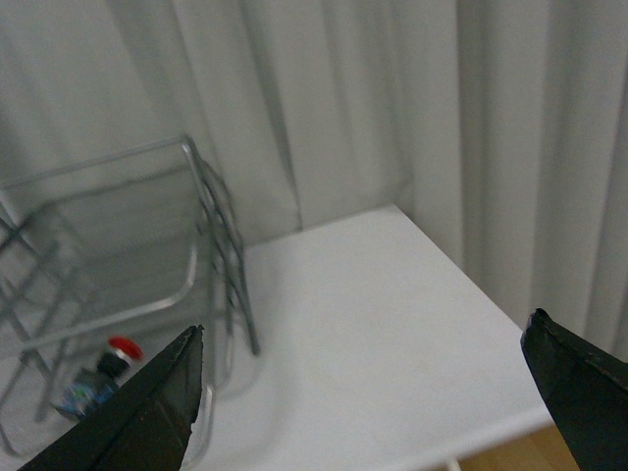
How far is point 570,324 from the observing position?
2.863 feet

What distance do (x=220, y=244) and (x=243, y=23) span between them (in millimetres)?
322

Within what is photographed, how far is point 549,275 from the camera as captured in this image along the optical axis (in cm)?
84.1

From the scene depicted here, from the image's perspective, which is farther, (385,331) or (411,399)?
(385,331)

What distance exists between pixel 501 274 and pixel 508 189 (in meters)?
0.208

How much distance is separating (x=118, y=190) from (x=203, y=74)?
0.723 ft

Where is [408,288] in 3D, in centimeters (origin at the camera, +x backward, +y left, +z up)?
(-57.0, -13.7, -7.1)

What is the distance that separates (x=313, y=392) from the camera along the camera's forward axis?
1.481ft

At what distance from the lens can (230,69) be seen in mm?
574

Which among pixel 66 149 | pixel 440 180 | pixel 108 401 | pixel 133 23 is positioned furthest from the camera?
pixel 440 180

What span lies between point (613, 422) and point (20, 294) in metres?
0.599

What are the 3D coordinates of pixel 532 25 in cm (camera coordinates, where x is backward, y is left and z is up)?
(-57.9, -32.6, 32.2)

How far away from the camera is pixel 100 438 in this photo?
64 mm

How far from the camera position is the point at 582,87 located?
0.624m

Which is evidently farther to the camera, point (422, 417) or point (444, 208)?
point (444, 208)

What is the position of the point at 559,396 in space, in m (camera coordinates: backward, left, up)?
(-0.086, -0.055, -0.035)

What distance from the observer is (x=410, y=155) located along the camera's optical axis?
2.337 feet

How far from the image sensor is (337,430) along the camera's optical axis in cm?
40.8

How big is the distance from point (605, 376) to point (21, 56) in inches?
25.87

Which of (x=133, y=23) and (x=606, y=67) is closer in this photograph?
(x=133, y=23)

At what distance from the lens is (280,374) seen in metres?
0.483

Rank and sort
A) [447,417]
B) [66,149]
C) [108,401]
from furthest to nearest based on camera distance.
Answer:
1. [66,149]
2. [447,417]
3. [108,401]

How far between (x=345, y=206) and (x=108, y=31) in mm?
462
